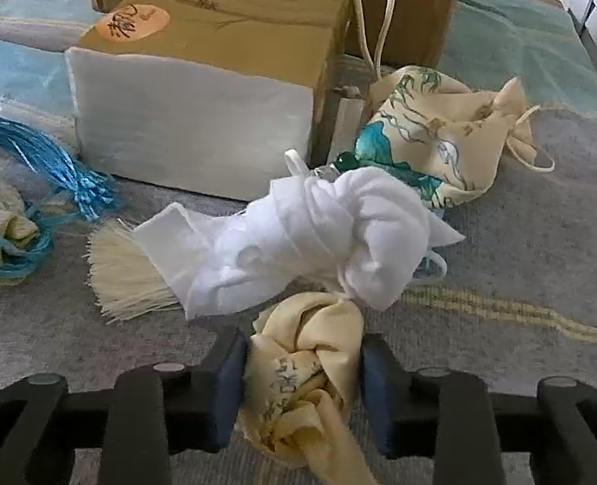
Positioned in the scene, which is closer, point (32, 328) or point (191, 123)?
point (32, 328)

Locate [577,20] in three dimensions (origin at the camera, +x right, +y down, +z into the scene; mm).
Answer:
(256, -201, 457)

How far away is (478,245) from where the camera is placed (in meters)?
0.219

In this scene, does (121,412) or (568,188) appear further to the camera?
(568,188)

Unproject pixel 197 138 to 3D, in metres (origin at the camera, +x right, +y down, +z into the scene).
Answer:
(-0.038, -0.039, 0.211)

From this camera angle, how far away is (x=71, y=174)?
0.702 feet

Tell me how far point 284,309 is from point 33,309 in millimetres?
95

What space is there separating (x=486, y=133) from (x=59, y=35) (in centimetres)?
26.7

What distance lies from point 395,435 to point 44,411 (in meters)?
0.057

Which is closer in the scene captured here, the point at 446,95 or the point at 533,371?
the point at 533,371

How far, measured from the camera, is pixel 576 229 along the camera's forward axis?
231 mm

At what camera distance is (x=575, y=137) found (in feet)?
0.915

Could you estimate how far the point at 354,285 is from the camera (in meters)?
0.165

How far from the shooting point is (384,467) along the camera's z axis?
157 millimetres

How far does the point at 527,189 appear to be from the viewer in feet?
0.798

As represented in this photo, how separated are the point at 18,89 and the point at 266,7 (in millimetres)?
116

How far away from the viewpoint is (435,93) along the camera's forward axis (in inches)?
8.05
